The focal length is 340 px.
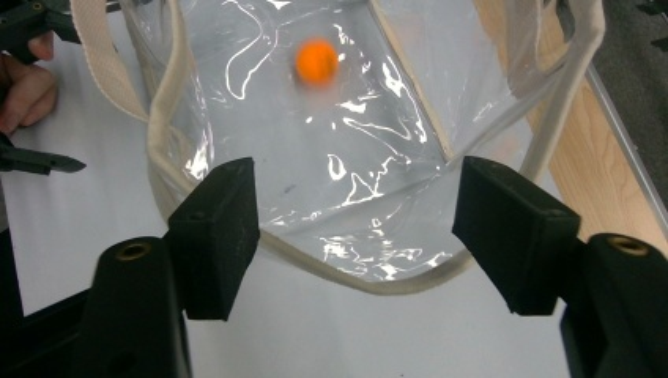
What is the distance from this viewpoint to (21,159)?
0.227 meters

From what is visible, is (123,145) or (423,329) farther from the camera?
(123,145)

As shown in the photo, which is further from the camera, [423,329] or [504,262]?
[423,329]

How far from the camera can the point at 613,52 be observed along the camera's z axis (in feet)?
3.666

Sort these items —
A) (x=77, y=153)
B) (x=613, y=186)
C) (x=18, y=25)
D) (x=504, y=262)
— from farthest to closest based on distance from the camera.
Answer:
1. (x=613, y=186)
2. (x=77, y=153)
3. (x=18, y=25)
4. (x=504, y=262)

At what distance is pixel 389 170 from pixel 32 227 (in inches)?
12.96

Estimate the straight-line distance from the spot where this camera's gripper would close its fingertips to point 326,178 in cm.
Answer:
21.3

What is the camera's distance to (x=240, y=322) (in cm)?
29.7

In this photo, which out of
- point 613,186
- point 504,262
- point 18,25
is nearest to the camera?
point 504,262

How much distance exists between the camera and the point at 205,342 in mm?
293

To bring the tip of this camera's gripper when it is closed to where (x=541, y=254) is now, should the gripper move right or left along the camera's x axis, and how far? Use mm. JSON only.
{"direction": "right", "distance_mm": 37}

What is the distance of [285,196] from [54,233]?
8.25 inches

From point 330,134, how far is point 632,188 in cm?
31.6

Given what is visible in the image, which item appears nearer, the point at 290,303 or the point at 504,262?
the point at 504,262

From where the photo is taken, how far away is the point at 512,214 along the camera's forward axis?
0.264 feet

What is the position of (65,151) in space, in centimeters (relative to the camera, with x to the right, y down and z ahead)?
(-25.2, -3.5, 32.0)

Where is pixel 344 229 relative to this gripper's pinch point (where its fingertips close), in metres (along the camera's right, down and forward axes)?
(0.001, 0.031, 0.203)

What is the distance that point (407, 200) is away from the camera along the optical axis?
0.323 metres

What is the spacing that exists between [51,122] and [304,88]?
0.804 ft

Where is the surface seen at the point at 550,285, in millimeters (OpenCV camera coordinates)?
(50, 22, 78)

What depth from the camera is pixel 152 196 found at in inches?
12.39

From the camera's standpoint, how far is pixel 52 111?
328 mm

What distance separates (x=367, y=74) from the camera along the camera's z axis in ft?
1.130

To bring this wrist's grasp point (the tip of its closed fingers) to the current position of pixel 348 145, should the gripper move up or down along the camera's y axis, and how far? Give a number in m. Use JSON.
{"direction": "up", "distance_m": 0.048}

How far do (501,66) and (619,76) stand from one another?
108.9 centimetres

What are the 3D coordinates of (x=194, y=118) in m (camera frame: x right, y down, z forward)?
(-0.135, -0.068, 0.333)

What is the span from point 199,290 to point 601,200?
1.326 ft
